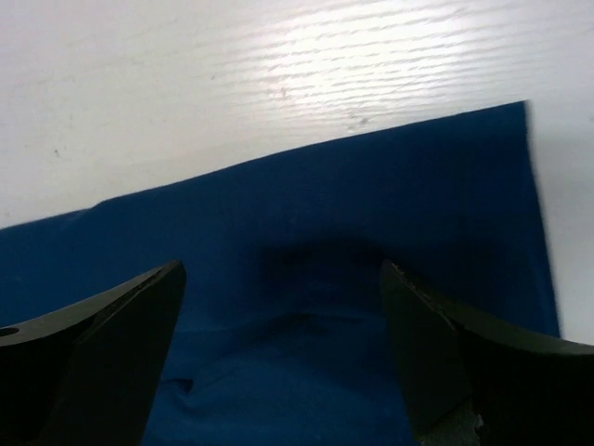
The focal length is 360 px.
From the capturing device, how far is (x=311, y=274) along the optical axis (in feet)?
0.630

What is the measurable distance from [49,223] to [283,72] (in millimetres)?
184

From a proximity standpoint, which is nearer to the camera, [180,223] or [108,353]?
[108,353]

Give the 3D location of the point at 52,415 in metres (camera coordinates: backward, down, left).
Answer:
(-0.071, 0.037, 0.048)

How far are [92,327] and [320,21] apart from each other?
15.1 centimetres

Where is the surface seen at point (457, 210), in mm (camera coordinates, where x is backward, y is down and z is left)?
(-165, -8, -73)

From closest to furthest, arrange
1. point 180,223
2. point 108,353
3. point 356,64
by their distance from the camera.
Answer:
point 108,353, point 356,64, point 180,223

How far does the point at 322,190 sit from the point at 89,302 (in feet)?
0.373

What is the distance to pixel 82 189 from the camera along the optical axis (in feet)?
0.737

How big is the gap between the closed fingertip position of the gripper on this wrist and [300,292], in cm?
5.1

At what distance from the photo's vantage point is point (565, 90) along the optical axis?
14.3 centimetres

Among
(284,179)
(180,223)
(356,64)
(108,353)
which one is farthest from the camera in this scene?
(180,223)

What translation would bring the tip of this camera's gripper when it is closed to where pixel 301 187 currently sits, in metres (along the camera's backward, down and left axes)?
(-0.032, -0.037, -0.008)

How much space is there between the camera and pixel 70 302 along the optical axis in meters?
0.246

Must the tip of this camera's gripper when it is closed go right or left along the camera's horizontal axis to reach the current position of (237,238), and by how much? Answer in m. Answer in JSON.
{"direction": "left", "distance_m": 0.026}

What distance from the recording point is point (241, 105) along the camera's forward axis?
0.597 feet

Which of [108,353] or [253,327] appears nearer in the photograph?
[108,353]

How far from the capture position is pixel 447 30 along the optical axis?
0.489 feet

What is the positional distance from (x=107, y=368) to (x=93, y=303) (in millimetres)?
18

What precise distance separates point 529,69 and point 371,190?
80 millimetres

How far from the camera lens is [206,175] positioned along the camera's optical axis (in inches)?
7.70

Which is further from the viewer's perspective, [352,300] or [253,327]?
[253,327]

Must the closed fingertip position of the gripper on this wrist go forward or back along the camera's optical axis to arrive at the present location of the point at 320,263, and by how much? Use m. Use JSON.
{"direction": "forward", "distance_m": 0.040}

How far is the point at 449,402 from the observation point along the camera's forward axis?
0.084 metres

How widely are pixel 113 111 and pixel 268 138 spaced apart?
0.309ft

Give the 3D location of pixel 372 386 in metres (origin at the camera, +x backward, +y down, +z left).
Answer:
(-0.198, 0.087, -0.041)

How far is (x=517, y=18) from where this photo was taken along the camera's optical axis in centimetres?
14.2
